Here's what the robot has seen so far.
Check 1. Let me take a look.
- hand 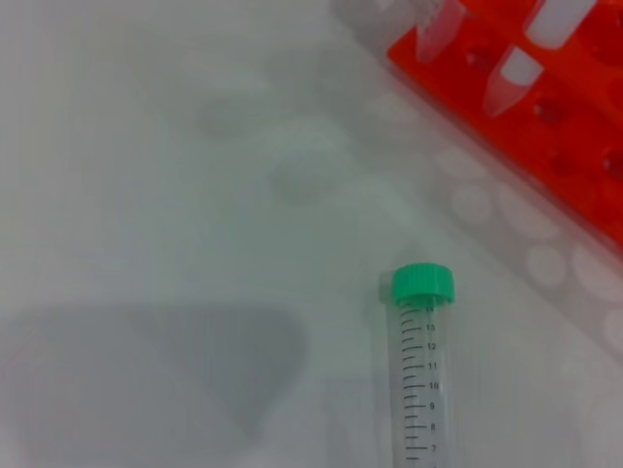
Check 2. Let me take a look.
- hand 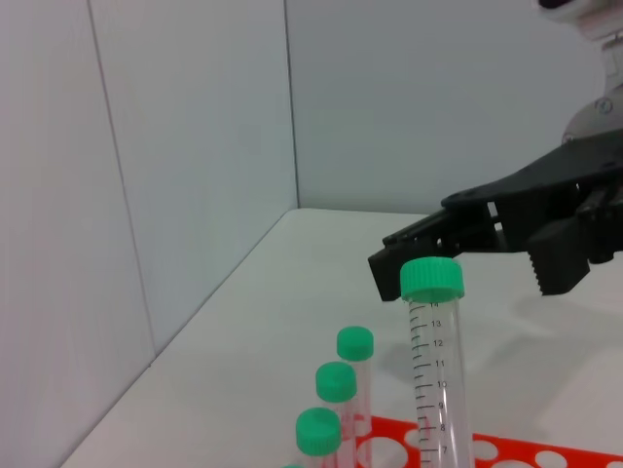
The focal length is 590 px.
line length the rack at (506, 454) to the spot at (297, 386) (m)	0.185
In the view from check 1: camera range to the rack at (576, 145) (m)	0.245
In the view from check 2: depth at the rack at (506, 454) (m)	0.334
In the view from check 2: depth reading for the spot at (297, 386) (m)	0.476
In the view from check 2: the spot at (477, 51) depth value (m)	0.675
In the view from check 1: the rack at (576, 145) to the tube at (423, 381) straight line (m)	0.121
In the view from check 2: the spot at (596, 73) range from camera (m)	0.648
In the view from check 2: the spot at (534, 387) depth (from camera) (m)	0.462
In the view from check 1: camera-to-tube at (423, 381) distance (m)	0.194
